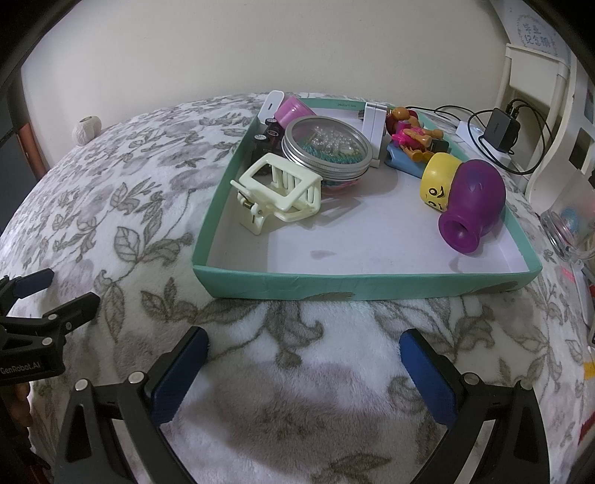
What's the distance between point (x=395, y=168) and point (x=287, y=118)? Use m.
=> 0.112
Estimate the distance from the camera to the teal tray at (x=364, y=289). Use m.
=> 0.107
the depth at point (x=287, y=118)? Use m.
=> 0.175
Tell me if point (x=177, y=405) is beyond 0.029 meters from the camera. Answer yes or no.
=> Yes.
Where along the depth axis is point (x=376, y=113), counting from the camera? Use m.
=> 0.167
